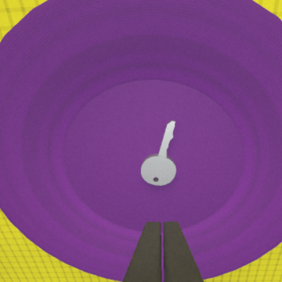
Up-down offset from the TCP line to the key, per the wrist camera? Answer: 3 millimetres up.
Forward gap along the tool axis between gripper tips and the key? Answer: Roughly 57 millimetres.
